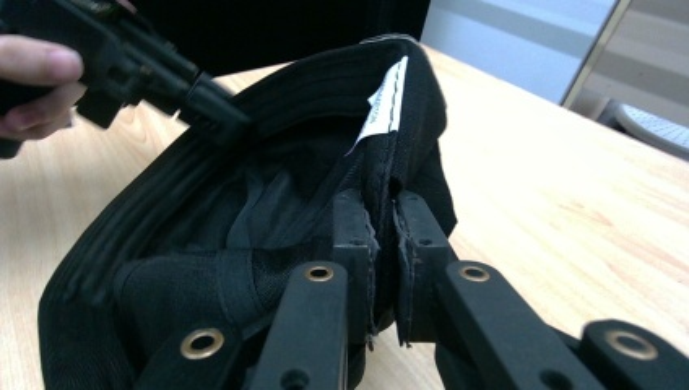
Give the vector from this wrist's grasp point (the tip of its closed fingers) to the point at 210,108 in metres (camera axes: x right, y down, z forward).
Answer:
(-0.085, -0.056, 0.089)

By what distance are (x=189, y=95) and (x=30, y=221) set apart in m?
0.163

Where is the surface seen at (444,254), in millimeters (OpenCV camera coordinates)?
(22, 13, 78)

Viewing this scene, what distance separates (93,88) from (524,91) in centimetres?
50.4

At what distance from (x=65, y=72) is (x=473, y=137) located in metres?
0.352

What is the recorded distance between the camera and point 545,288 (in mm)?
243

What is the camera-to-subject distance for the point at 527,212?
301 mm

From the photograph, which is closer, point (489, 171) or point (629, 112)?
point (489, 171)

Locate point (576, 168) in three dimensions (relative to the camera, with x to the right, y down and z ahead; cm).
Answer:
(23.7, -2.7, 35.9)

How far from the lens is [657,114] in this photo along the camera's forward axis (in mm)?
1097

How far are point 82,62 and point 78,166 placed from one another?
172mm

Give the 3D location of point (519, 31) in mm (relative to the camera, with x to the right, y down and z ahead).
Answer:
(639, -595, 1280)

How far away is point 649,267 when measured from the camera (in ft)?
0.872

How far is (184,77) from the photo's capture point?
0.225 meters

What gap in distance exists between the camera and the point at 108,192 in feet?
0.903

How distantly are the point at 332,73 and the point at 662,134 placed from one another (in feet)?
5.807

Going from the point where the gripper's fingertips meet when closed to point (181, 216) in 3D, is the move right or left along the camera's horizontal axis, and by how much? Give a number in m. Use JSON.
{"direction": "left", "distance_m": 0.114}

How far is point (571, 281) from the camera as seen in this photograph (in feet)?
0.816

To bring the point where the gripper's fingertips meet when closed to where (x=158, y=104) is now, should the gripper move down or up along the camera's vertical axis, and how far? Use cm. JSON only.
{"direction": "up", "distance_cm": 5.5}

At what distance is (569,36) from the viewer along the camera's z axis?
1.173 m

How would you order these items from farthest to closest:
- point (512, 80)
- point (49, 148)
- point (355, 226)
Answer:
point (512, 80)
point (49, 148)
point (355, 226)

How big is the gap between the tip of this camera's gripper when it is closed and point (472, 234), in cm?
18.8

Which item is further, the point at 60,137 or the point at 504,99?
the point at 504,99

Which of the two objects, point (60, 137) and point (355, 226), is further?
point (60, 137)

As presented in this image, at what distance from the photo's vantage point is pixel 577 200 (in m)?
0.320

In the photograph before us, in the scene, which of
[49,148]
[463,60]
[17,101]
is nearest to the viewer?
[17,101]

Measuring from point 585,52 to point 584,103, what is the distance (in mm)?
172
